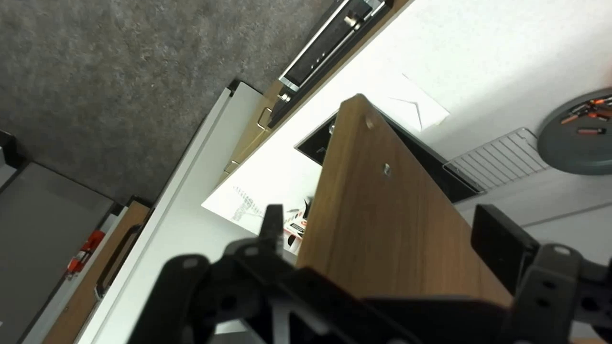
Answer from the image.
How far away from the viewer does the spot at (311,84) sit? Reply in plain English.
As far as I can tell, the spot at (311,84) is 1.09m from the camera.
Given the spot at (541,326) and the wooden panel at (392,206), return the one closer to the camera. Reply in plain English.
Measured from the camera, the closer of the spot at (541,326) and the wooden panel at (392,206) is the spot at (541,326).
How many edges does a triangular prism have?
Nine edges
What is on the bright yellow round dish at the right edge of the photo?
The round dish is dark grey, not bright yellow, and it holds some small orange and dark items.
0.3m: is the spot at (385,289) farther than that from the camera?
nope
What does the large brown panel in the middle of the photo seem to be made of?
Wood or wood-effect board
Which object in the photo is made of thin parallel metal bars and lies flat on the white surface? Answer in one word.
Rack
